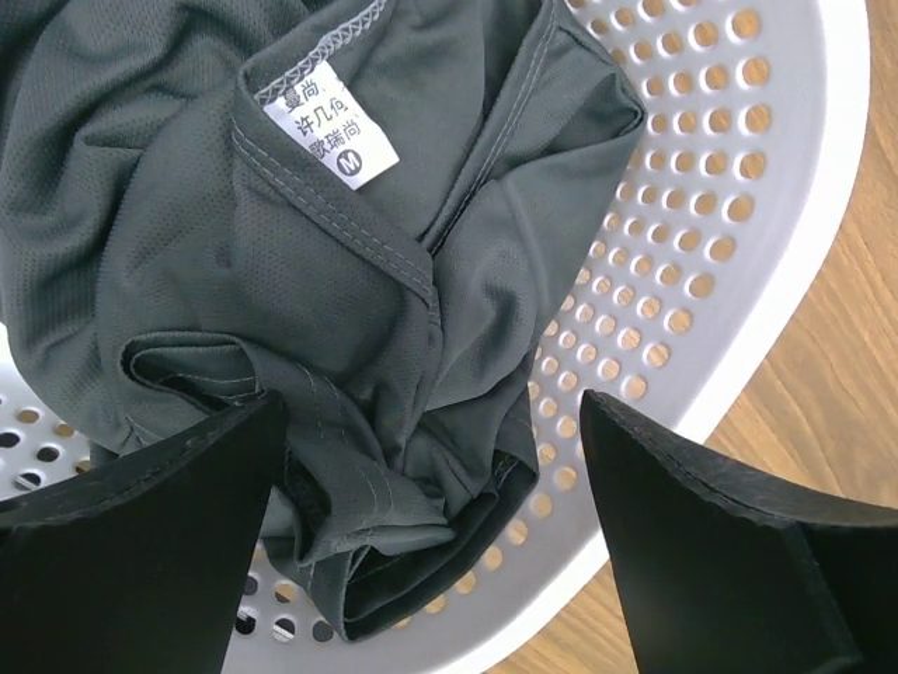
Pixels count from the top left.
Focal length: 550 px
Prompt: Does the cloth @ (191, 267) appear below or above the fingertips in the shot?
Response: The cloth @ (191, 267) appears above the fingertips in the shot.

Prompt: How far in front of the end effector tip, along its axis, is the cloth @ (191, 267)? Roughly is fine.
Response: 0.02 metres from the fingertips.

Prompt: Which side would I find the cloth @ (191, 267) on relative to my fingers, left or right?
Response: It's left for the cloth @ (191, 267).

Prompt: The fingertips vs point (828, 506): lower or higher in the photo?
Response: In the photo, the fingertips appear higher than point (828, 506).

